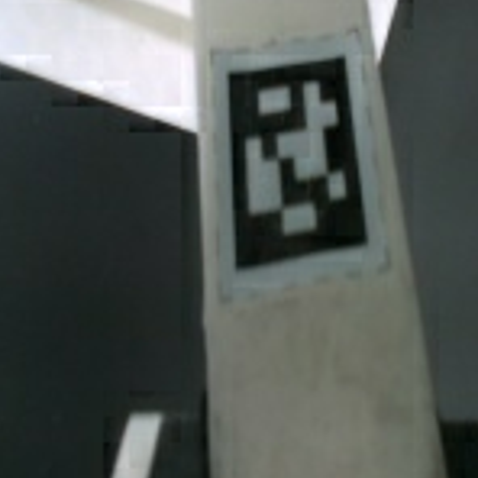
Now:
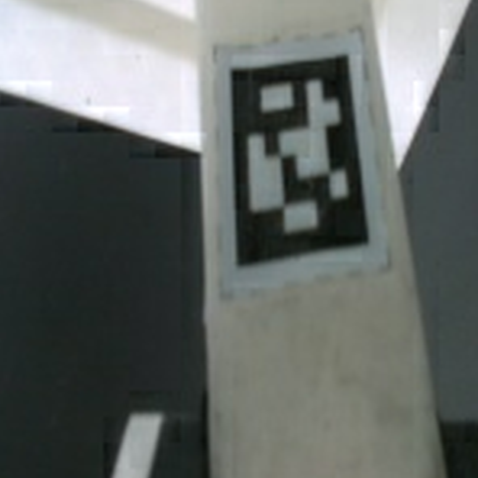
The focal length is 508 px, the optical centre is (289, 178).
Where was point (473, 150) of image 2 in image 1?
[447, 146]
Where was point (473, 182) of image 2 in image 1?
[448, 179]
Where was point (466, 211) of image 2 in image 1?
[444, 210]
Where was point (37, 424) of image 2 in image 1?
[38, 468]
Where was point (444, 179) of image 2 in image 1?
[423, 176]
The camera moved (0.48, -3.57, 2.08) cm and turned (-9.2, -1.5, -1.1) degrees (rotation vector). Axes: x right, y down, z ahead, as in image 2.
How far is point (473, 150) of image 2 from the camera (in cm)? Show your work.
Same point in image 1: (447, 146)
Lens distortion: small, but non-square pixels can throw off triangulation
Depth by eye ≈ 19.5 cm
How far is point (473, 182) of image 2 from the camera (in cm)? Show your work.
Same point in image 1: (448, 179)
Lens distortion: small
Without the rotation = (448, 179) rotated by (9.2, 1.5, 1.1) degrees = (466, 100)
Disparity in y = 100 − 182 = -82 px
Pixels from centre = 100 − 178 = -78 px
Depth = (focal length × move down − pixels from centre × move ahead) / disparity = (508 × (-3.57) − (-78) × 2.08) / (-82) = (-1813.56 − (-162.24)) / (-82) = -1651.32 / (-82) = 20.1 cm
